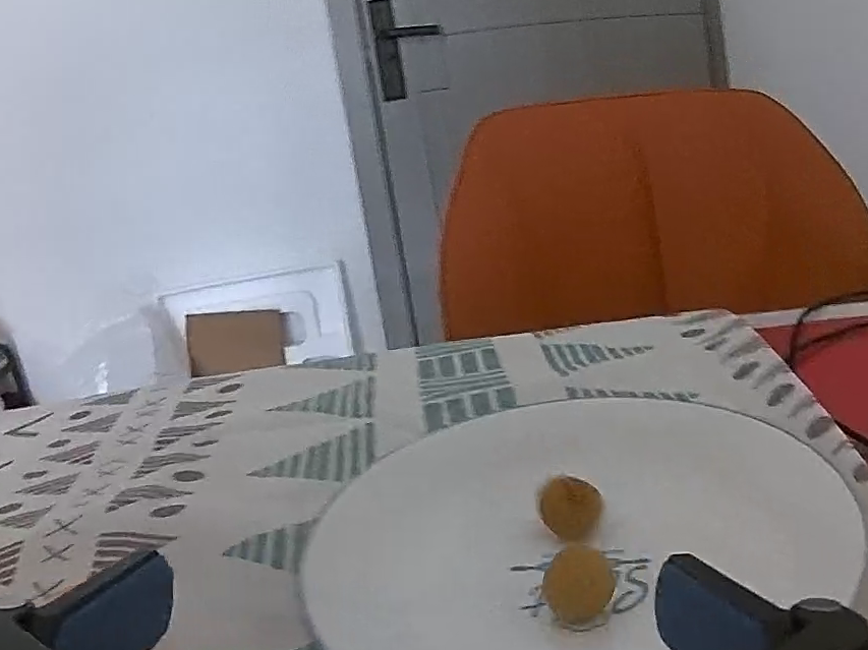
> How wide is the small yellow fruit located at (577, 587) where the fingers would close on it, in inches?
1.0 inches
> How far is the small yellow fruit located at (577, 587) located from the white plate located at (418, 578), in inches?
2.6 inches
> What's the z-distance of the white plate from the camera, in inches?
11.4 inches
